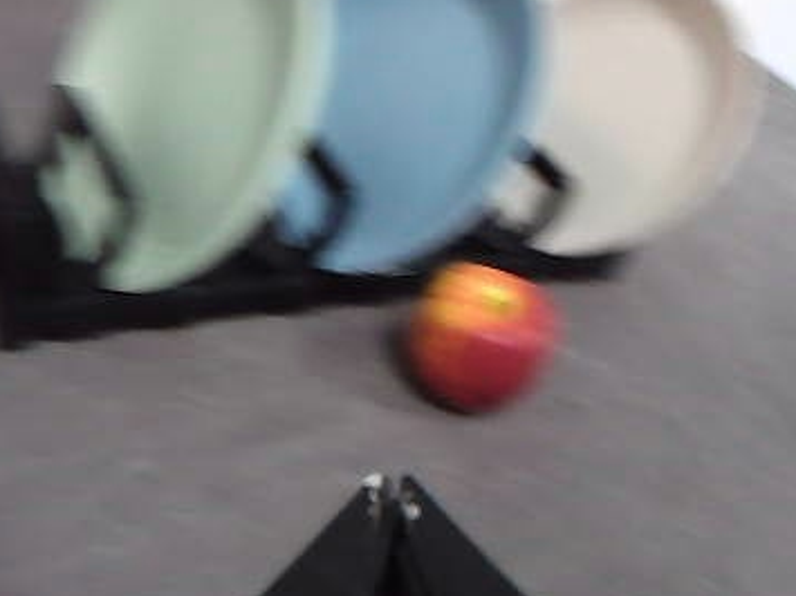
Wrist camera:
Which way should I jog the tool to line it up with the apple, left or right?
Right.
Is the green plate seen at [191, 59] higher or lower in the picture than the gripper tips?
In the picture, the green plate seen at [191, 59] appears higher than the gripper tips.
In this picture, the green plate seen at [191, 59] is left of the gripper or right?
Left, as far as I can tell.
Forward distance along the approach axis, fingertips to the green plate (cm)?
Around 43.2 cm to go.
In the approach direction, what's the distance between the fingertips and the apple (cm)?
Roughly 34.6 cm.
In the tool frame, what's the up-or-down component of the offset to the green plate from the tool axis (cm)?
Should be 0.6 cm up.
